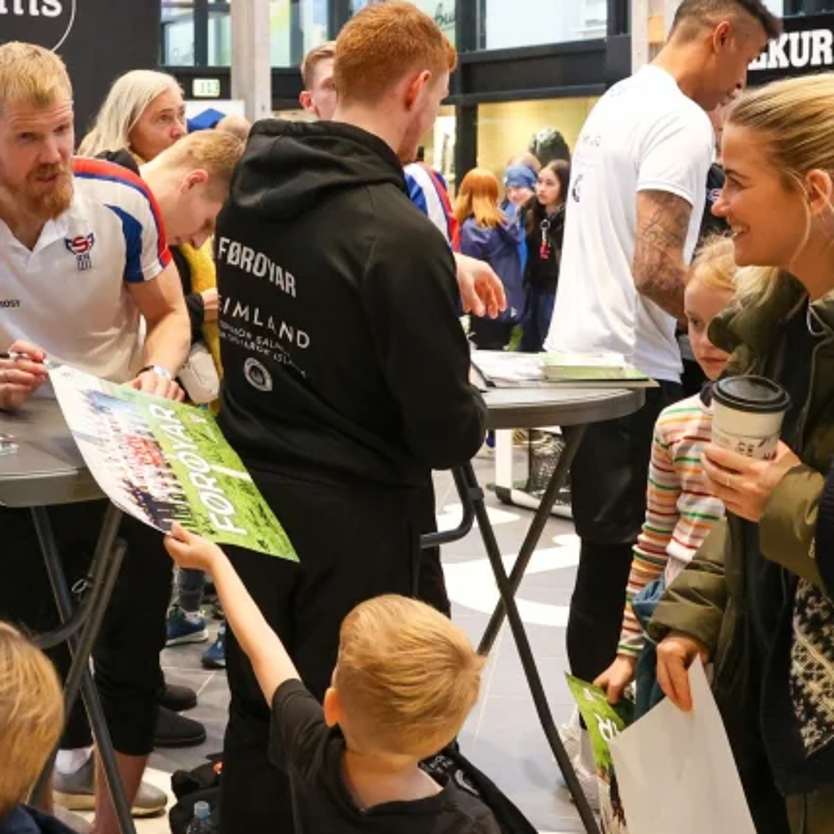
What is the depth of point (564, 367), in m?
3.104
